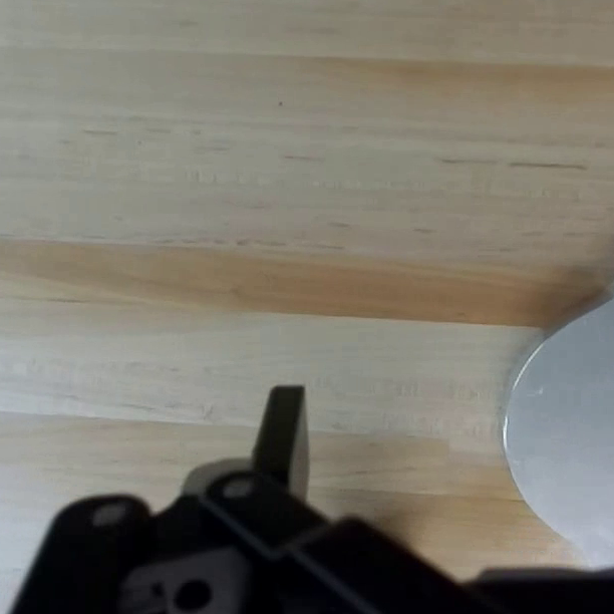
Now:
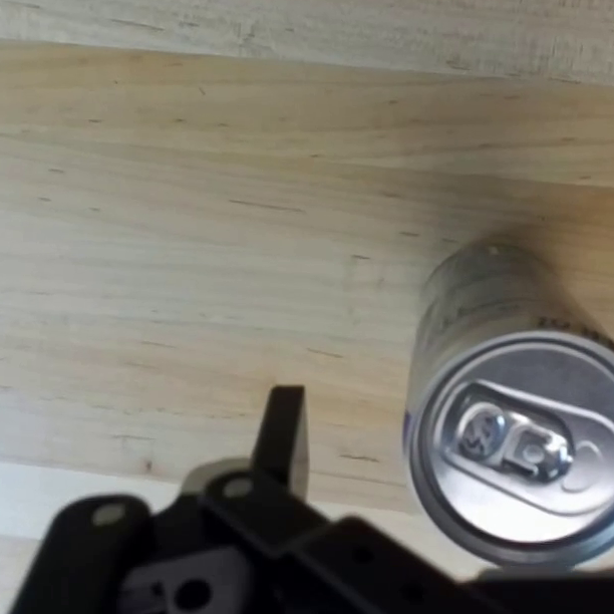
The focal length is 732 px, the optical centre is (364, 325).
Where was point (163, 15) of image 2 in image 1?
[155, 401]
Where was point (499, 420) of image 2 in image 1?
out of view
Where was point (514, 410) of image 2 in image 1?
out of view
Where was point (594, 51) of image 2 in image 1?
[420, 419]
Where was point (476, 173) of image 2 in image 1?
[355, 487]
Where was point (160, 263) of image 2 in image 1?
hidden
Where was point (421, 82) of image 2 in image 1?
[318, 437]
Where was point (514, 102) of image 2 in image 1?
[375, 448]
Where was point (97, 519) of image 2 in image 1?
on the gripper
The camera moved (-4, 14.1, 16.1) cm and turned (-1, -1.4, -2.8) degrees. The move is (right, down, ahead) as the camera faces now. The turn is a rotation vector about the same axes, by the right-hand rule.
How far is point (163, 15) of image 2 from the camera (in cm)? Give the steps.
Same point in image 1: (155, 401)
Lens distortion: small
With the camera's turn undone = (155, 401) rotated by (1, 1.4, 2.8) degrees = (171, 378)
Disparity in y = 378 − 15 = 363 px
Pixels from centre = 378 − 325 = 53 px
Depth = (focal length × move down − pixels from centre × move ahead) / disparity = (732 × 14.1 − 53 × 16.1) / 363 = (10321.2 − 853.3) / 363 = 9467.9 / 363 = 26.1 cm
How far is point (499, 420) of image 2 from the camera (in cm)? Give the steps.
Same point in image 1: out of view, so can't triangulate
Depth ≈ 14.6 cm
